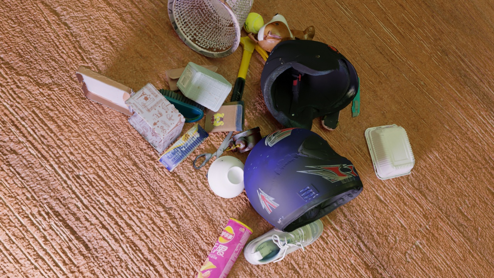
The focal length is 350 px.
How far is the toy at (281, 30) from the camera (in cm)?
108.1
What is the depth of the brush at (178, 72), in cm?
101.3
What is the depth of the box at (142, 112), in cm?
89.3
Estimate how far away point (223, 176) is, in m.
0.931
